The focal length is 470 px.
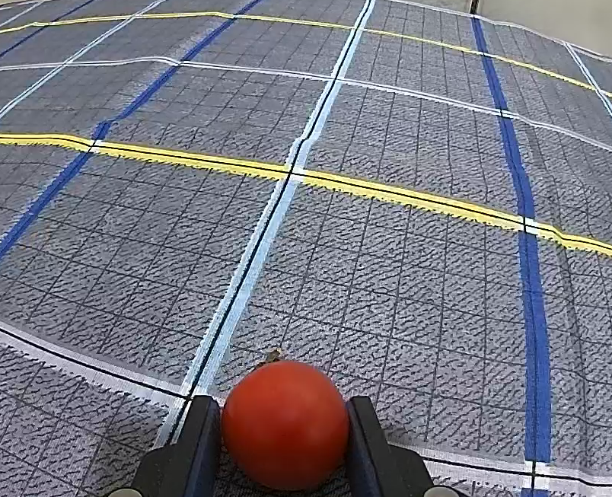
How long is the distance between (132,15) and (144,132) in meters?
0.242

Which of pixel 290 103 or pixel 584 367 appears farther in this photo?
pixel 290 103

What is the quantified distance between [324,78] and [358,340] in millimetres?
189

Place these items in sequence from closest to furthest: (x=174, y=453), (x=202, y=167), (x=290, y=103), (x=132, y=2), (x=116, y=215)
(x=174, y=453) → (x=116, y=215) → (x=202, y=167) → (x=290, y=103) → (x=132, y=2)

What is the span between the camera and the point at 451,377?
13.5cm

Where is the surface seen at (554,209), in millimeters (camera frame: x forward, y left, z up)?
(197, -116, 20)

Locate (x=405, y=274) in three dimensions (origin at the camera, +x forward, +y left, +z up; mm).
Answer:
(164, -36, -9)

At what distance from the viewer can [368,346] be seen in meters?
0.143

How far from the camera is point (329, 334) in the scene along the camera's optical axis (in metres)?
0.145

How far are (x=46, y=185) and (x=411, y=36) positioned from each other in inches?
11.61

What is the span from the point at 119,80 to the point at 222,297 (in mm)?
198

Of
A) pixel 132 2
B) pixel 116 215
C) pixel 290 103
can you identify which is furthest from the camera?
pixel 132 2

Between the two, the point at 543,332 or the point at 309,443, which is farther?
the point at 543,332

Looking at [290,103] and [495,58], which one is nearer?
[290,103]

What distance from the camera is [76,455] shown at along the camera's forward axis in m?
0.111

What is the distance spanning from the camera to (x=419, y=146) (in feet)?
0.736

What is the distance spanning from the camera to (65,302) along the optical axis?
5.84 inches

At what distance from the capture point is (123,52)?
31.2 cm

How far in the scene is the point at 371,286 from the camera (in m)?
0.160

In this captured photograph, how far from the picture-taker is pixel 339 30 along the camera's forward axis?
34.5 cm

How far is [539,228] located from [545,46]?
0.299m

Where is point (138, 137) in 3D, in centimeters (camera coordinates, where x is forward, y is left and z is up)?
(22.3, 8.5, 5.8)

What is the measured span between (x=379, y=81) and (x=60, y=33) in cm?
30.2
